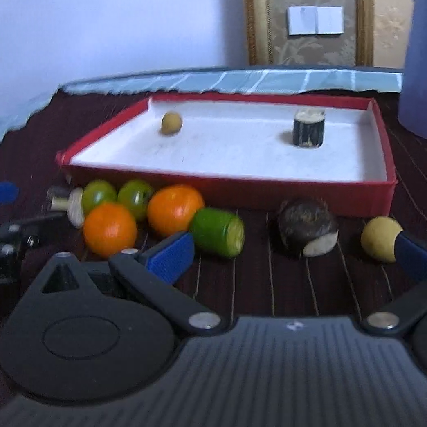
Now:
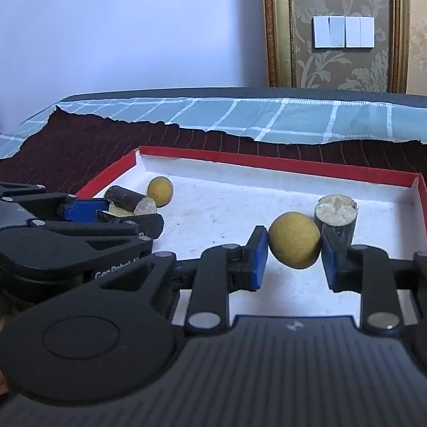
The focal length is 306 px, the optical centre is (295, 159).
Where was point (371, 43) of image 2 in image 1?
[340, 30]
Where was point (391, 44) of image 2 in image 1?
[357, 30]
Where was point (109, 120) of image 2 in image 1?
[111, 95]
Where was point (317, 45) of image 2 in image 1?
[292, 32]
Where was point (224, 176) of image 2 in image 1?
[222, 113]
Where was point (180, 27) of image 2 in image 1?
[168, 19]
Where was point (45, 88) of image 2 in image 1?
[38, 79]
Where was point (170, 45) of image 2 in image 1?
[159, 35]
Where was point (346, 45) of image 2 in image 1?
[317, 31]
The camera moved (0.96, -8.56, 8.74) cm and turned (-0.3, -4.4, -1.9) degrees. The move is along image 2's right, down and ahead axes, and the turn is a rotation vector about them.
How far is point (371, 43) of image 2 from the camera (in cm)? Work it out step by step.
Match in image 1: (340, 30)
Lens distortion: too large to triangulate
Depth ~ 80.7 cm
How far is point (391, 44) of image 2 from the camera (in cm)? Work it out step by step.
Match in image 1: (357, 30)
Lens distortion: too large to triangulate
Depth ~ 81.8 cm
